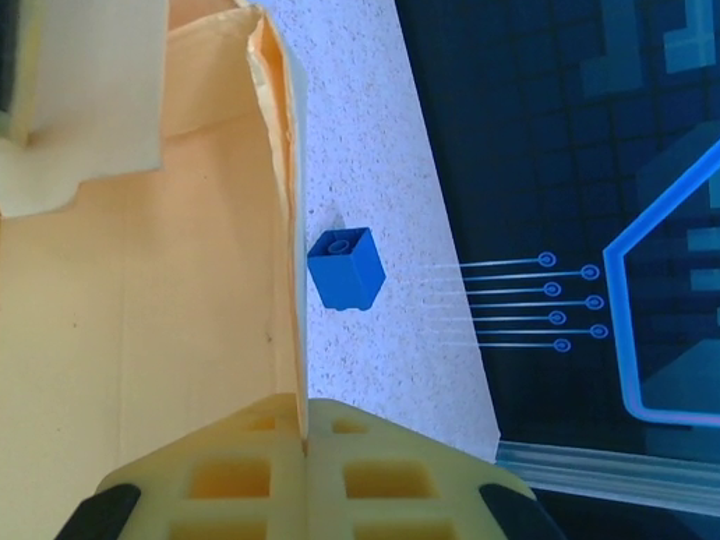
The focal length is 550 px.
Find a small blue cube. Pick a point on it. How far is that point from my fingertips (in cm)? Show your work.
Where the fingertips would meet: at (307, 424), depth ≈ 9.3 cm
Small blue cube: at (345, 261), depth ≈ 31.6 cm
Forward = object depth - fingertip depth = 31.6 - 9.3 = 22.3 cm
Right of the fingertips ≈ 2.5 cm
Down from the fingertips ≈ -1.2 cm
Total distance = √(forward² + right² + down²) = √(22.3² + 2.5² + (-1.2)²) = 22.5 cm
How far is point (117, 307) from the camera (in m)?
0.141
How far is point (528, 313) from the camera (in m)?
0.613
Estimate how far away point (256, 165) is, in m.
0.126
